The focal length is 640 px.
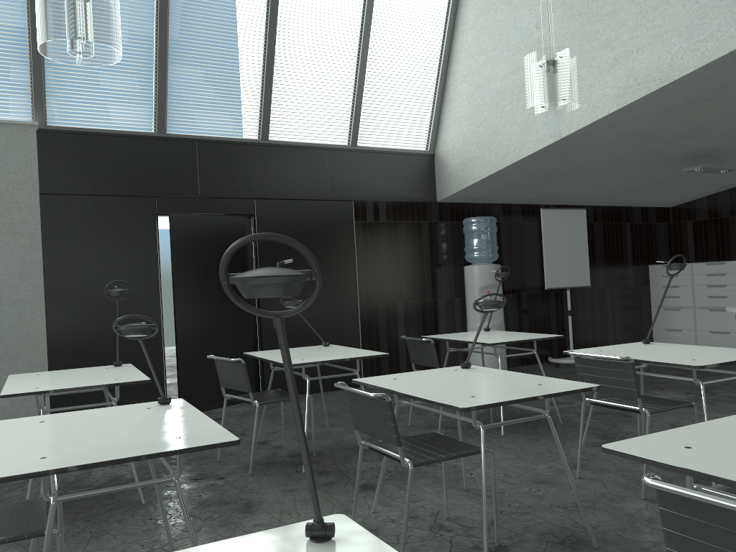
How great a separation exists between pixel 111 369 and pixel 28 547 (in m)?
1.20

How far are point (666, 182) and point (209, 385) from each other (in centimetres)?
573

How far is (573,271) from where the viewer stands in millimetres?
7637

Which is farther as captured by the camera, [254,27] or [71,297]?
[254,27]

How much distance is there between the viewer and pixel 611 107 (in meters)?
5.09

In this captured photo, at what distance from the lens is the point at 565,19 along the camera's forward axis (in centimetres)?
552

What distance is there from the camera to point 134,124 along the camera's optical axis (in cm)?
578

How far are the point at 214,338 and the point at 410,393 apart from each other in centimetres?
367

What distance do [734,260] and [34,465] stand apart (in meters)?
8.74

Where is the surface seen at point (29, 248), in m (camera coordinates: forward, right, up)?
(5.13, -2.72, 0.22)

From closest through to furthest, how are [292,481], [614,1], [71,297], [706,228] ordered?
[292,481]
[614,1]
[71,297]
[706,228]

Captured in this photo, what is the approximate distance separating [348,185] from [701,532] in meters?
5.72

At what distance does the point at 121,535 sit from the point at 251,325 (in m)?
3.35

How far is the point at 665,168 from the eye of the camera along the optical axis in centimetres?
697

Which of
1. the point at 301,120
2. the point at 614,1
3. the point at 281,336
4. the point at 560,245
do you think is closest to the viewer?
the point at 281,336

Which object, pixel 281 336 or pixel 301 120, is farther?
pixel 301 120

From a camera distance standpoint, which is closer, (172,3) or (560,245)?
(172,3)

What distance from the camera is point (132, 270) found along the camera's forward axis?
5.70 m

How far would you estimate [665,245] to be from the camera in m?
9.06

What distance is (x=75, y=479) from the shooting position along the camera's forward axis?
389 centimetres

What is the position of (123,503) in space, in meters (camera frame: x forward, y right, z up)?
(3.41, -1.30, -1.22)

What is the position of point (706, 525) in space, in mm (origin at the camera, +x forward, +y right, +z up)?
(1264, 672, -495)

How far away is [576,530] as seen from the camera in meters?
2.79
